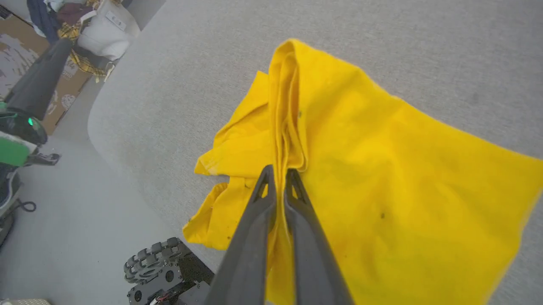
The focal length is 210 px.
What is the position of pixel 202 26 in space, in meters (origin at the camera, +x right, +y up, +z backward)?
(-0.117, 0.212, -0.346)

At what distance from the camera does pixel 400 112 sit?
0.175 meters

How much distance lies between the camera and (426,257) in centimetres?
15.1

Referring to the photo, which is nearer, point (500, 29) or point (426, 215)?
point (426, 215)

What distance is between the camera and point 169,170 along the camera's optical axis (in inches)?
11.35

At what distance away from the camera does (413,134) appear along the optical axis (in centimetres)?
16.8

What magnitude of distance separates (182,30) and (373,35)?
1.042 feet

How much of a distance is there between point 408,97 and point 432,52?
5.5cm

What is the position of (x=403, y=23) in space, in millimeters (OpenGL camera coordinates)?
(140, 138, -218)

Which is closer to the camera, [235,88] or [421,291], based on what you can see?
[421,291]

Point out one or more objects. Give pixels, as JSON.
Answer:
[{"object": "grey toothed wheel", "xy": [157, 258]}]

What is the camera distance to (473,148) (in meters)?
0.156

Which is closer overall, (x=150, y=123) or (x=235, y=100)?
(x=235, y=100)

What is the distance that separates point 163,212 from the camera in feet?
0.896

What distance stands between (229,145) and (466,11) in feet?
0.916

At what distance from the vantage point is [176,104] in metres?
0.313

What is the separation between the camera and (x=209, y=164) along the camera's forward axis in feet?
0.784

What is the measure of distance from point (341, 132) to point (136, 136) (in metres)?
0.321
